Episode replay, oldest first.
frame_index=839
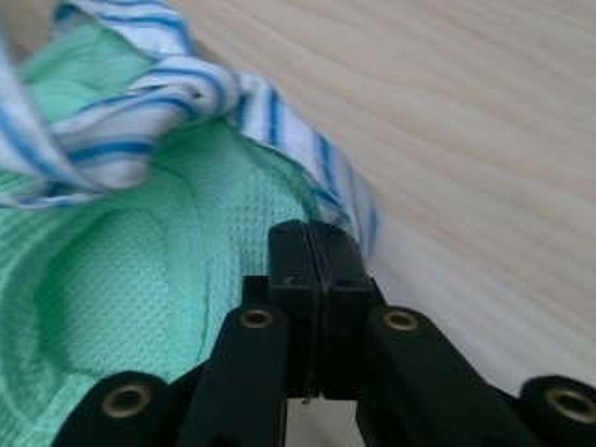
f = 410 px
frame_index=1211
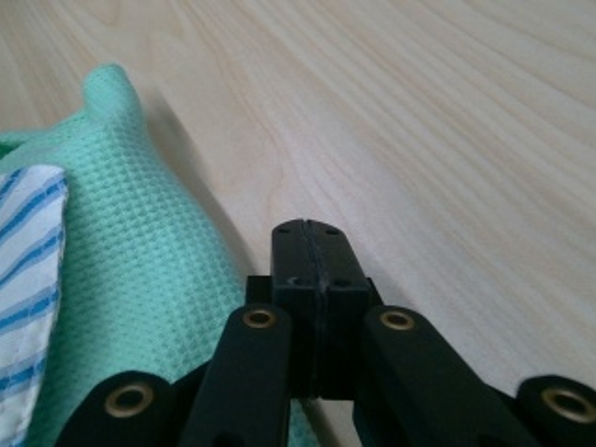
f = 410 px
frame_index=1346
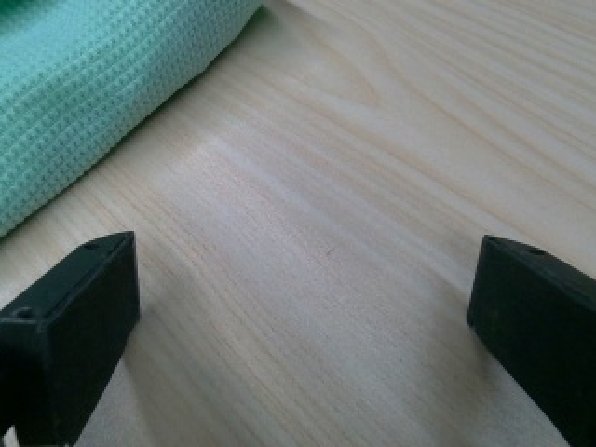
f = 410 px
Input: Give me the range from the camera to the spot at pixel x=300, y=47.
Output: 15.1 cm
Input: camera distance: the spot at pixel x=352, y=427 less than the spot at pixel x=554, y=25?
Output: yes
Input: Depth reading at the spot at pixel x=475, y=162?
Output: 13.1 cm
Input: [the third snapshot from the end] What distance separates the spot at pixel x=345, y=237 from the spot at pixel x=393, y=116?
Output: 7.6 cm
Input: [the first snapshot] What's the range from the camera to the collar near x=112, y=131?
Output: 8.0 cm
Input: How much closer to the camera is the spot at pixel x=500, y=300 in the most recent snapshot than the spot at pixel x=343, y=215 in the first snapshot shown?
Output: 2.1 cm
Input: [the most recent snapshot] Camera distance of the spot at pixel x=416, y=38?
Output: 15.8 cm
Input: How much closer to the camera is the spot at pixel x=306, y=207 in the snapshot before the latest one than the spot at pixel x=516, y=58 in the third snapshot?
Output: 2.0 cm
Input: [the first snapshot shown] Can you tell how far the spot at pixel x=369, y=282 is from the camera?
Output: 7.5 cm
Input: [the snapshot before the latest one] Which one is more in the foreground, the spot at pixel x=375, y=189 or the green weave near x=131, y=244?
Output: the green weave near x=131, y=244
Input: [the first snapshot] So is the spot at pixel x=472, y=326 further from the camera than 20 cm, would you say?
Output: no
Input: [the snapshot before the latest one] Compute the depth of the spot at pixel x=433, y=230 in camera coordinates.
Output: 13.1 cm
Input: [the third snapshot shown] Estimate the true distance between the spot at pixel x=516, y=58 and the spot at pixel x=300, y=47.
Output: 8.0 cm
